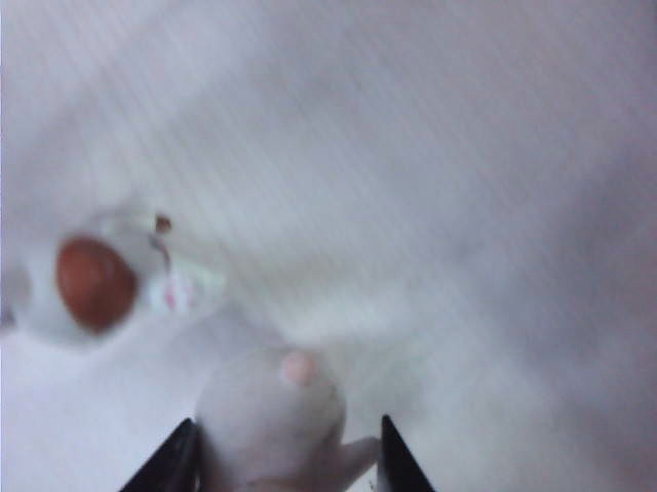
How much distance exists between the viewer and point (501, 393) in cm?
12.7

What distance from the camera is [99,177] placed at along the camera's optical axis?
122mm

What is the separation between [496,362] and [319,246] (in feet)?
0.19

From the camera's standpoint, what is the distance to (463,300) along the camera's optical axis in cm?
12.7

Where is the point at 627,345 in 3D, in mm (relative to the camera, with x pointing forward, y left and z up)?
(129, -81, -28)

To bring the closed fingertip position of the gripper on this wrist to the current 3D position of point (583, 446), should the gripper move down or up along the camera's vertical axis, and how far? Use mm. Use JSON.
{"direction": "down", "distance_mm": 18}

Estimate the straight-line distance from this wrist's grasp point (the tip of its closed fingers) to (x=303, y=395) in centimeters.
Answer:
2.4

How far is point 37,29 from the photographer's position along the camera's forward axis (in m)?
0.12

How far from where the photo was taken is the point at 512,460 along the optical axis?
0.419 feet

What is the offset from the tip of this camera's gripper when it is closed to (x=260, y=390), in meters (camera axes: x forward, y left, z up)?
(0.023, 0.010, 0.000)

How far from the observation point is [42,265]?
0.239 ft

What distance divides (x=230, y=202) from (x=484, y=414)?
0.292ft

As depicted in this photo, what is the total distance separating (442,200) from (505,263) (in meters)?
0.02

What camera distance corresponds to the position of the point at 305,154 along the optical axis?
4.89 inches

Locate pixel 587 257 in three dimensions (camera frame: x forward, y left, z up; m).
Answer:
(0.128, -0.069, -0.004)

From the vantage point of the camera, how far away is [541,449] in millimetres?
128

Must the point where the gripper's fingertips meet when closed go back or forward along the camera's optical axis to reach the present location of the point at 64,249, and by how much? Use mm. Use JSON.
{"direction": "back", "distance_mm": 22}

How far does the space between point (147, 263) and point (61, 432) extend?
0.242 feet

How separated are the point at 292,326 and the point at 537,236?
0.07 metres

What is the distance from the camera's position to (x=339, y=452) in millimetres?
123

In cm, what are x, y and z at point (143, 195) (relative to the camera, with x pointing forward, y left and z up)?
(12.2, 5.0, 1.3)
